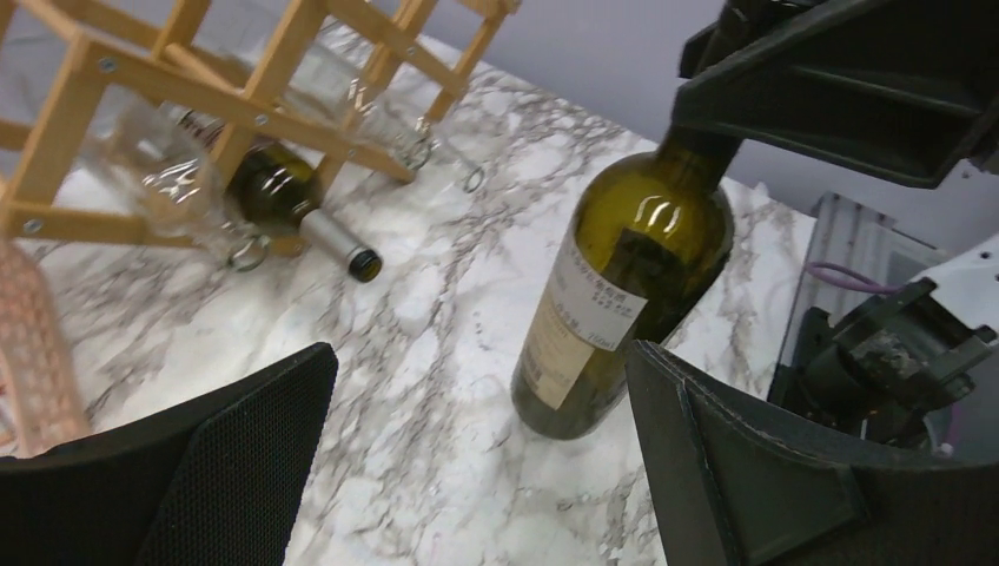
Is the gripper going to be short of the rack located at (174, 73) even after moving 50 cm in the direction it points? No
Is the bottle located at (276, 191) still farther away than 11 cm along the line the tool tip is pointing? Yes
Relative to the gripper, how far over to the left or right is the rack? Give it in centimeters. 18.8 cm to the left
how much to nudge the hand left or right for the bottle located at (276, 191)
Give it in centimeters. 17.5 cm to the left
